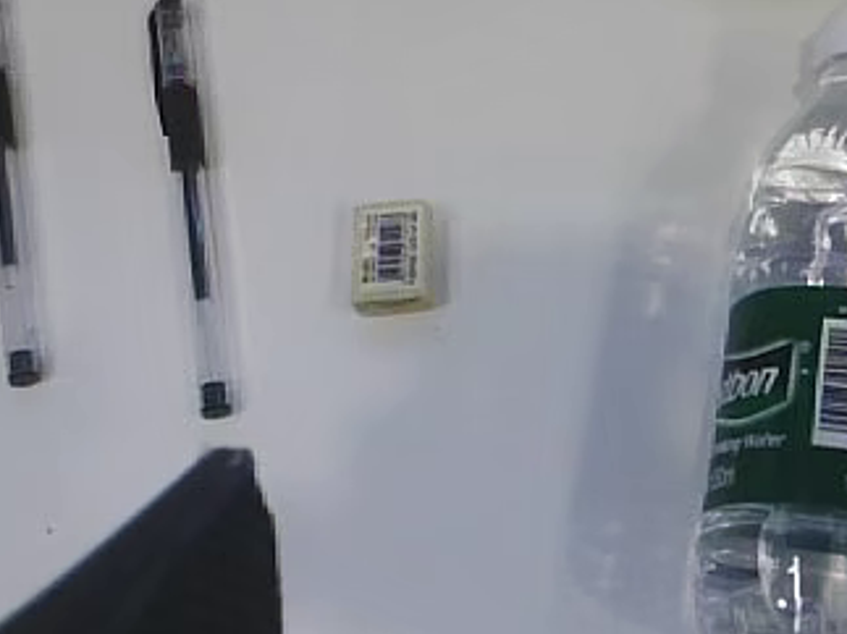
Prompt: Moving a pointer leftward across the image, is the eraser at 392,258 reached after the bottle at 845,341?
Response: Yes.

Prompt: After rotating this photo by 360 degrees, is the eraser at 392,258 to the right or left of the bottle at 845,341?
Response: Left.

